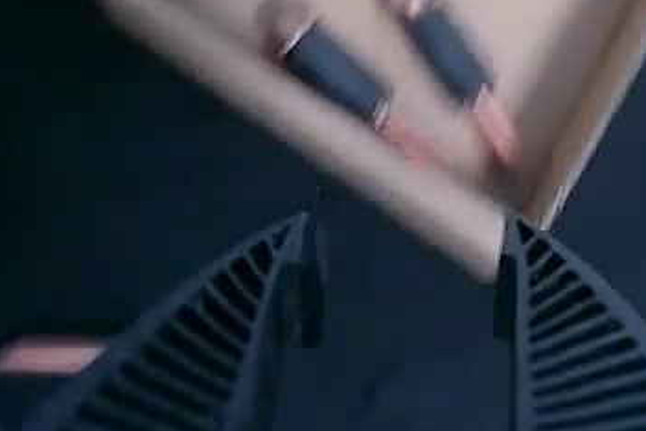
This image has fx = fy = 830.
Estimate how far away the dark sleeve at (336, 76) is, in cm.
26.9
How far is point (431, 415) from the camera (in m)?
0.266
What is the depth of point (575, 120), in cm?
28.5
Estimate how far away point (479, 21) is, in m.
0.302
